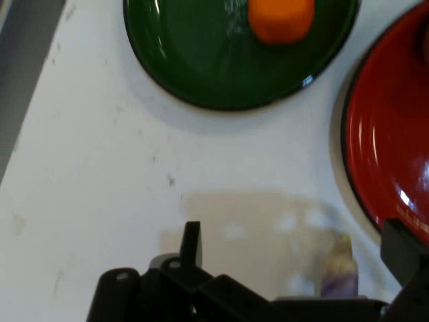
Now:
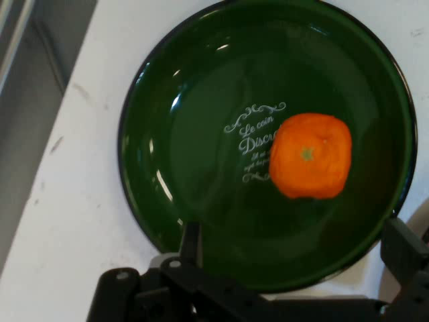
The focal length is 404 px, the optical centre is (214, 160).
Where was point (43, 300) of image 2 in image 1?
[57, 140]
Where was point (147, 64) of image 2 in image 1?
out of view
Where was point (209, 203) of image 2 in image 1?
[198, 54]
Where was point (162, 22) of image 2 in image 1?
out of view
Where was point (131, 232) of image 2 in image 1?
[132, 82]
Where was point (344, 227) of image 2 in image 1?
[305, 62]
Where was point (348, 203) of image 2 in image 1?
[310, 45]
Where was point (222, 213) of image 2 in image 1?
[209, 62]
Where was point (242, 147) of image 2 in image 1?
[227, 7]
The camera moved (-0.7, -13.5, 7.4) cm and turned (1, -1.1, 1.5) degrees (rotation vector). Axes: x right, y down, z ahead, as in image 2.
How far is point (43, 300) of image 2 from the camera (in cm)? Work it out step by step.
In image 1: (57, 140)
Lens distortion: small
Corrected for the turn = (57, 140) rotated by (-1, 1.1, -1.5) degrees = (66, 151)
Disparity in y = 151 - 300 = -149 px
Pixels from centre = 151 - 160 = -9 px
Depth = (focal length · move down - pixels from centre · move ahead) / disparity = (404 · (-13.5) - (-9) · 7.4) / (-149) = (-5454 - (-66.6)) / (-149) = -5387.4 / (-149) = 36.2 cm
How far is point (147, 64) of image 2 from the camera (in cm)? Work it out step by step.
In image 1: out of view, so can't triangulate
Estimated depth ≈ 33.4 cm
